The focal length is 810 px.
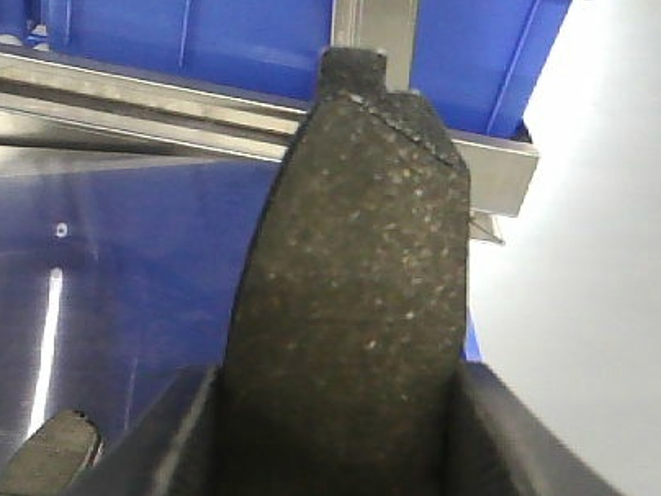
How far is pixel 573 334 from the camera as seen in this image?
1712mm

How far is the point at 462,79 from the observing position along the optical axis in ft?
2.369

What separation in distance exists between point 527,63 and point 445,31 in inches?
3.14

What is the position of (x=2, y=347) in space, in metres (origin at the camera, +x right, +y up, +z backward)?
(-0.183, -0.056, -0.457)

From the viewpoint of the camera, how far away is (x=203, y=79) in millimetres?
725

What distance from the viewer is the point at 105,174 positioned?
0.620 meters

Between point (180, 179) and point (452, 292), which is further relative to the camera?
point (180, 179)

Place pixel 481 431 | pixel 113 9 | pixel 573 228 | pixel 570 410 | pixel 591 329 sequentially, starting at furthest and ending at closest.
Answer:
1. pixel 573 228
2. pixel 591 329
3. pixel 570 410
4. pixel 113 9
5. pixel 481 431

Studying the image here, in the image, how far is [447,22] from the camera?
691 millimetres

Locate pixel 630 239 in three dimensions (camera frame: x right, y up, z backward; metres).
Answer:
(0.746, 0.021, -2.018)

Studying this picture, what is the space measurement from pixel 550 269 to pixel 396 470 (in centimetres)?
185.5

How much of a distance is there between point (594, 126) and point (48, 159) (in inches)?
86.54

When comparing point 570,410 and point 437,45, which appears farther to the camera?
point 570,410

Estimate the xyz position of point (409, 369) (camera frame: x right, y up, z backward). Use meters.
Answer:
(0.011, -0.017, -0.114)

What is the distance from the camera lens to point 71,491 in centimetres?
8.8

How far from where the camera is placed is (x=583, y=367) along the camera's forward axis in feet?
5.343

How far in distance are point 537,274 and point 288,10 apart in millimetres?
1327

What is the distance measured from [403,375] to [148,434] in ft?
0.116

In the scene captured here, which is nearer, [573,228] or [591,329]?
[591,329]

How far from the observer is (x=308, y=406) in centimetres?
11.3

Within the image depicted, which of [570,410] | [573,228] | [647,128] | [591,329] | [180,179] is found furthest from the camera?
[647,128]

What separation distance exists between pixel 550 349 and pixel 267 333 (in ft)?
5.362

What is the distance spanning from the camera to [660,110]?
2.651 meters
